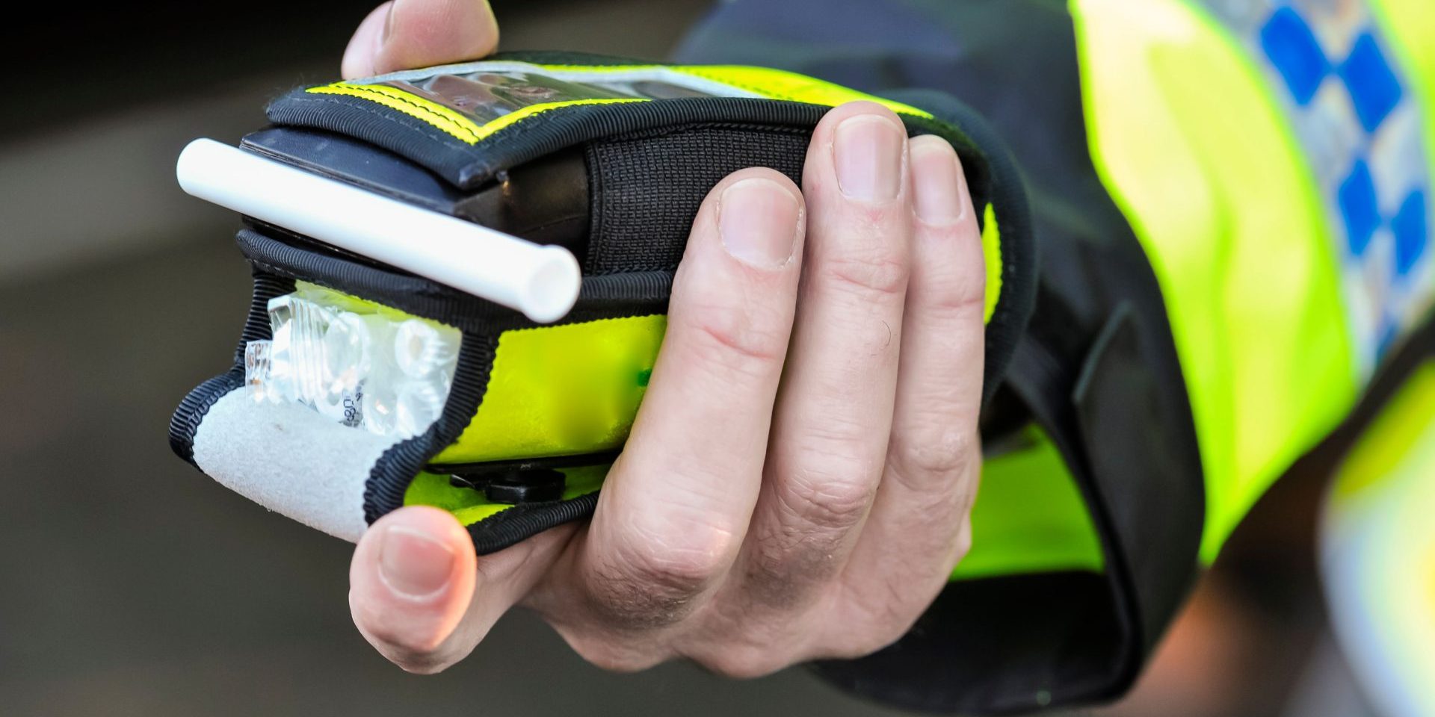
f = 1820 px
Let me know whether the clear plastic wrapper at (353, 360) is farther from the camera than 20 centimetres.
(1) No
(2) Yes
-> 2
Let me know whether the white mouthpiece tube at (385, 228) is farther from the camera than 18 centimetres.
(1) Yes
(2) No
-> 1
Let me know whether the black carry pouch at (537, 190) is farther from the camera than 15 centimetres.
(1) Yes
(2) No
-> 1
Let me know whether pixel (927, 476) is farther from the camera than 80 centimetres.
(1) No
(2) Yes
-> 1
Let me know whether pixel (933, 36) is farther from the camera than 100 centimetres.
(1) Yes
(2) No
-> 2
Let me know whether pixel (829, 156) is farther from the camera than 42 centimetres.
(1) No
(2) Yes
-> 1
